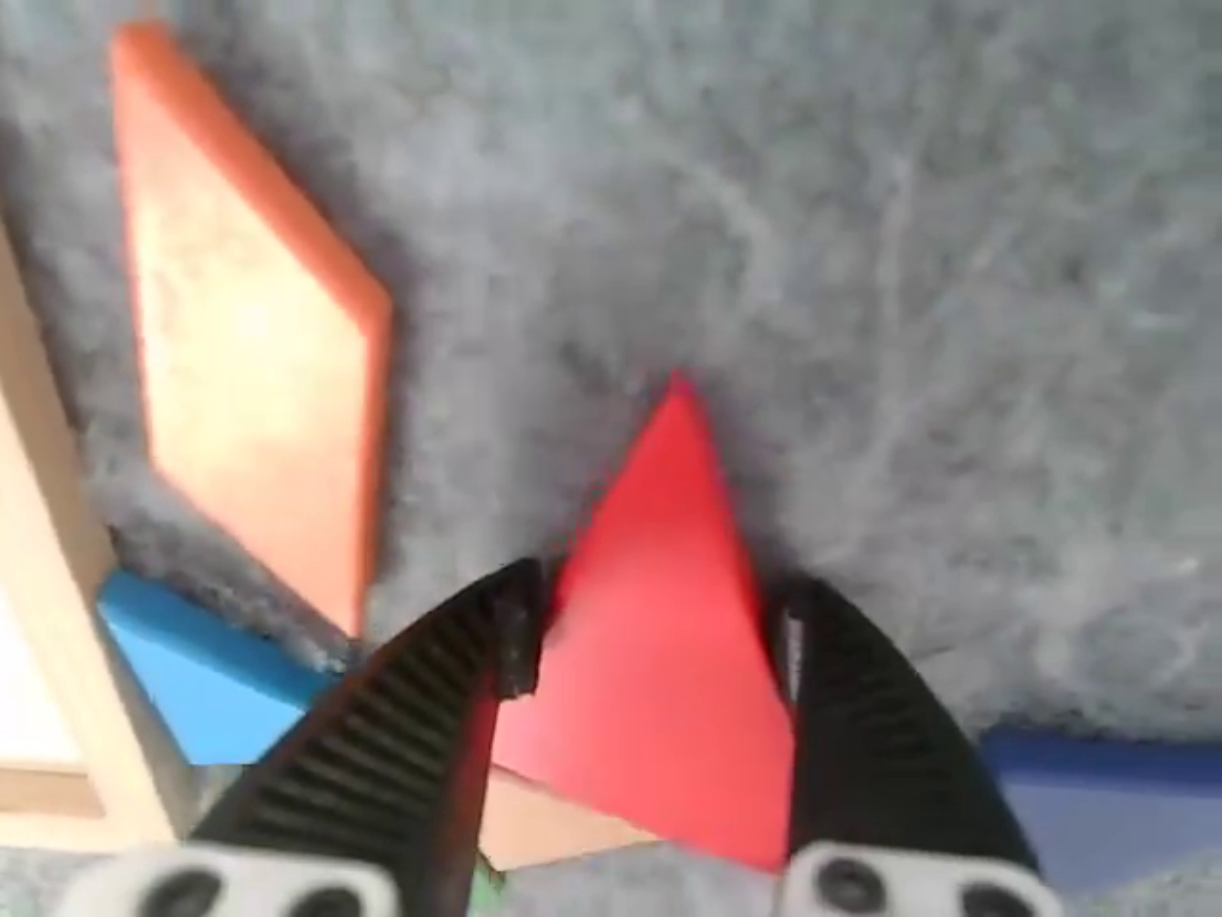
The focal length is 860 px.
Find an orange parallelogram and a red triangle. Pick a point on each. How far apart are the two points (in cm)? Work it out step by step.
Orange parallelogram: at (249, 344), depth ≈ 9.7 cm
Red triangle: at (659, 612), depth ≈ 11.3 cm
Offset across the image ≈ 5.7 cm
Depth offset = 11.3 - 9.7 = 1.6 cm
Distance = √(offset across the image² + depth offset²) = √(5.7² + 1.6²) = 5.9 cm
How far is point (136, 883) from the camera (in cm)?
7.0
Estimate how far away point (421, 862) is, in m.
0.08
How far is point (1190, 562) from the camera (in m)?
0.12
